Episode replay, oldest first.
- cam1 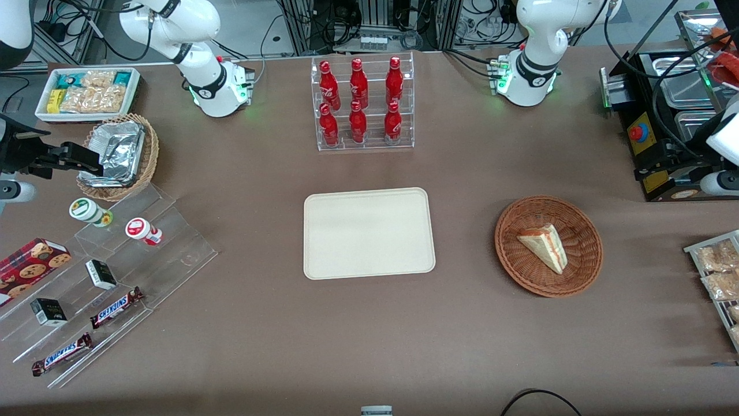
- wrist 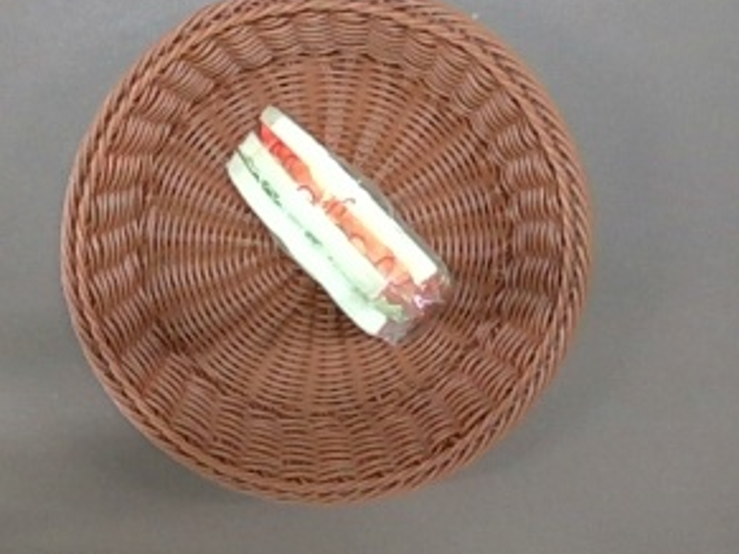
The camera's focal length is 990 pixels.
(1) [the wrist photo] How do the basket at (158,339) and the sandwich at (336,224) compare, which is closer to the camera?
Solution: the sandwich
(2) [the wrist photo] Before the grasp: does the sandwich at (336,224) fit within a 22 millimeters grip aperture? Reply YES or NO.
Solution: NO
